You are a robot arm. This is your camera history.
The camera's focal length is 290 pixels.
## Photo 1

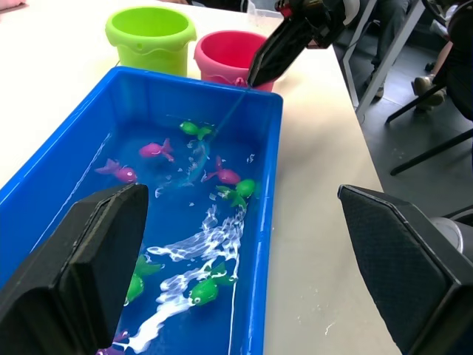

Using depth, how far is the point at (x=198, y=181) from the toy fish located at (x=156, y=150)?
~0.057 metres

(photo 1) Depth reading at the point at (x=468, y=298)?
~0.053 metres

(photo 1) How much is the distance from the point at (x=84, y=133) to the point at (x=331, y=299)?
~0.254 metres

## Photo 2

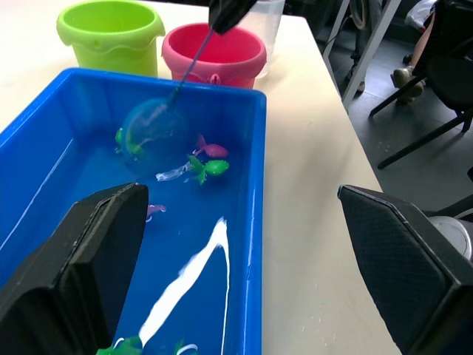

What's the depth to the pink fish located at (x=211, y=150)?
~0.275 metres

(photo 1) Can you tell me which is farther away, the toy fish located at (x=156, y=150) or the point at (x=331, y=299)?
the toy fish located at (x=156, y=150)

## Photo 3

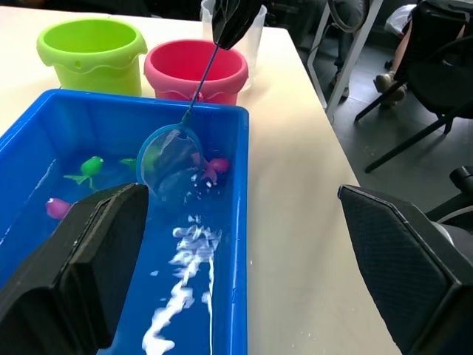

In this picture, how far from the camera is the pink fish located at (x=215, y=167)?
~0.271 metres

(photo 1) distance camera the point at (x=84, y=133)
~0.256 metres

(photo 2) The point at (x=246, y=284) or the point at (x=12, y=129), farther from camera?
the point at (x=12, y=129)

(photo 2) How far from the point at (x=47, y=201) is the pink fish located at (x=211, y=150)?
~0.142 metres

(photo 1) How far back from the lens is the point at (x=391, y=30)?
~1.458 metres

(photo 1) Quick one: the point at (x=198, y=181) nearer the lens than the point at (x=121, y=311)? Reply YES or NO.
NO

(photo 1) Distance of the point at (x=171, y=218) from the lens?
~0.255 metres

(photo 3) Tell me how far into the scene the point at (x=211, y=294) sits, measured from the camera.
~0.198 metres

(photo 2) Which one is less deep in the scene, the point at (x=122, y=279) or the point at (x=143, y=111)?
the point at (x=122, y=279)

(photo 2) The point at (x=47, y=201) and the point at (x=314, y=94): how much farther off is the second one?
~0.198 metres

